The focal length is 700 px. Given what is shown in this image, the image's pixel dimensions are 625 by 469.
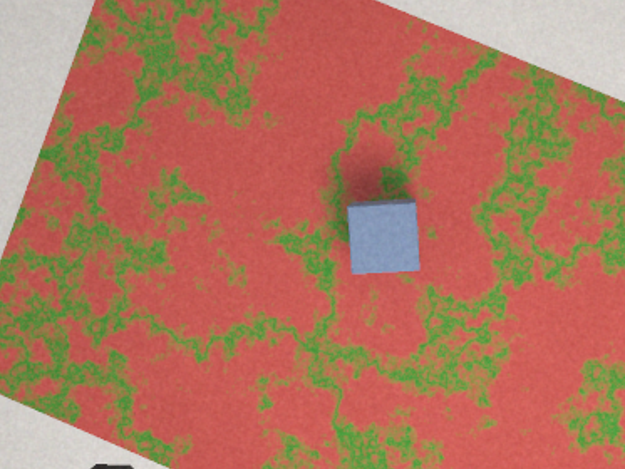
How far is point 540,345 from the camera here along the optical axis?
1.336ft

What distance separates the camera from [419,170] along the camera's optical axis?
40.7 centimetres

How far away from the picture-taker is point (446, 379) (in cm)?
41.8

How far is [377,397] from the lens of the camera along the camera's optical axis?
426 mm

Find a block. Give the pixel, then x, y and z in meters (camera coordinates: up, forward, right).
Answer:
[384,237], at (-0.001, 0.377, 0.039)
